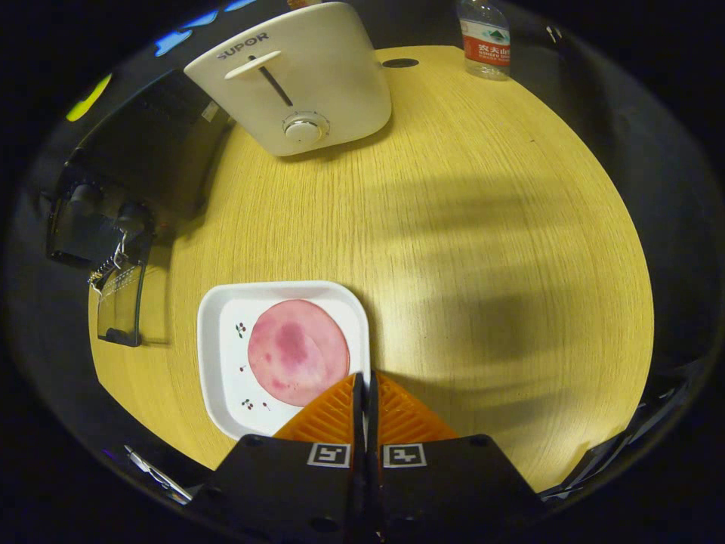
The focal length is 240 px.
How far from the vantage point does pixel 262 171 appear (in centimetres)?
22.9

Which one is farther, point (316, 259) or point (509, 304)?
point (316, 259)

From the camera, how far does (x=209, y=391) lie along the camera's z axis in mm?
154

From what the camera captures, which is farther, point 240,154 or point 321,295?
point 240,154

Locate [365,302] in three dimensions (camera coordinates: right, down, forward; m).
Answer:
(0.002, 0.023, 0.157)

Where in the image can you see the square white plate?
(215,354)

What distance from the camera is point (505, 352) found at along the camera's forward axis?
0.403 feet

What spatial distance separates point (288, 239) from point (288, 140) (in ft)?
0.351

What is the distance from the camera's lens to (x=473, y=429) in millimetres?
112

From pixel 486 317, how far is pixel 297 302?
0.410ft

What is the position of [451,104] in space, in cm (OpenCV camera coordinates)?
(9.9, -22.0, 19.6)

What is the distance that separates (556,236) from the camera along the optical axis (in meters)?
0.134

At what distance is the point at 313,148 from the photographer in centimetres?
20.4

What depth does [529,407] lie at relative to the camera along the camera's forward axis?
10.4 cm

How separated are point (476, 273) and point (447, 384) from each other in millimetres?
83

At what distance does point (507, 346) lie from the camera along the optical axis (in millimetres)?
124

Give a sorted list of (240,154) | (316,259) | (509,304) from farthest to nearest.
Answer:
(240,154) → (316,259) → (509,304)

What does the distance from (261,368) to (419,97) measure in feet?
1.174
